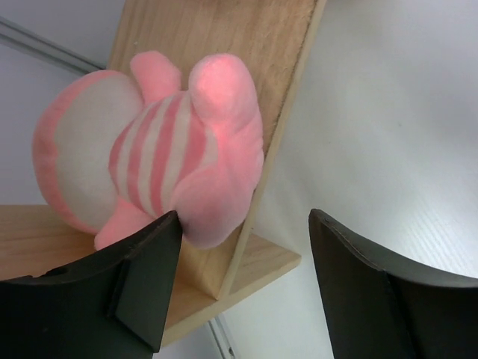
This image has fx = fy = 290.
- Find the depth of the shelf board at <37, 243>. Give it in inches.
- 8 in
- Find: distance between gripper tips and the pink plush animal at <125, 155>. Give it in inches.
- 3 in
- Left or right: where is the shelf board at <37, 243> relative to the jaws?
- left
